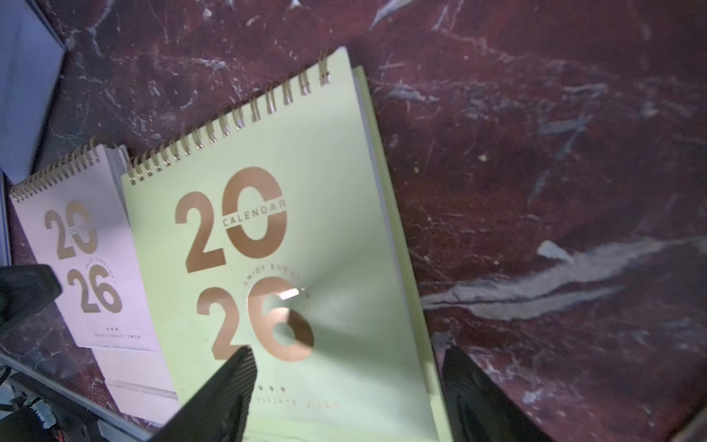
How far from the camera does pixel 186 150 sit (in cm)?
12.0

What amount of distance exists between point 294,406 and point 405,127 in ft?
0.41

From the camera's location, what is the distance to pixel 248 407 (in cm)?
8.9

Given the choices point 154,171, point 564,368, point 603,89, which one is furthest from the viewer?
point 154,171

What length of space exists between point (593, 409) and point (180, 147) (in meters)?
0.20

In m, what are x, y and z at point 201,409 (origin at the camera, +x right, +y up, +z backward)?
(-0.038, -0.047, -0.065)

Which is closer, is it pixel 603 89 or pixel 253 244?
pixel 603 89

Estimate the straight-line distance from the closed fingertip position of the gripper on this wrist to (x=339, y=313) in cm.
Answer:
1.6

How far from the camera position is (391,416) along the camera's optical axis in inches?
3.83

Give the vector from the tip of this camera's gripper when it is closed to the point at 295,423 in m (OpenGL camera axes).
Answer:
(-0.025, -0.039, -0.021)

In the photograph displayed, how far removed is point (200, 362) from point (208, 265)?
5.4cm

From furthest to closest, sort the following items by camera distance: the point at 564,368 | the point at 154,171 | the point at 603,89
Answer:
the point at 154,171 → the point at 564,368 → the point at 603,89

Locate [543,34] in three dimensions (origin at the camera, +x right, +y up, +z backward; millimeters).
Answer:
(60, 52, -76)

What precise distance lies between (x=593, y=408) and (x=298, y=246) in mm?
127

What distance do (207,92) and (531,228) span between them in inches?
6.16

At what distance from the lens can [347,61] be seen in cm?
8.7

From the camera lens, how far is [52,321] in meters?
0.27

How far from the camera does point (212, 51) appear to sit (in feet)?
0.40

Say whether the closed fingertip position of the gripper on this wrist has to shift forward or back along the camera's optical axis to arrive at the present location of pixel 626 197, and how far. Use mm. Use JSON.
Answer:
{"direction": "back", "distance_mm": 18}

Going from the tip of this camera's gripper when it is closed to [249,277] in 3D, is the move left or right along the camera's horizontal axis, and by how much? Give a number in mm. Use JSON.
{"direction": "left", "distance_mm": 45}

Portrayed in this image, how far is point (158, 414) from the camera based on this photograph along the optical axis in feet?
0.72

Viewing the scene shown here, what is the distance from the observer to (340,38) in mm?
98

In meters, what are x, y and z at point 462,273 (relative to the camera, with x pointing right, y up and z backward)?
(0.047, -0.021, -0.101)

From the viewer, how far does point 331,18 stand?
9.7 centimetres

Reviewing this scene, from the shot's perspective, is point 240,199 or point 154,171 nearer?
point 240,199

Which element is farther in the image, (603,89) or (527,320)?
(527,320)

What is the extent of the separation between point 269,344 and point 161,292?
0.243ft
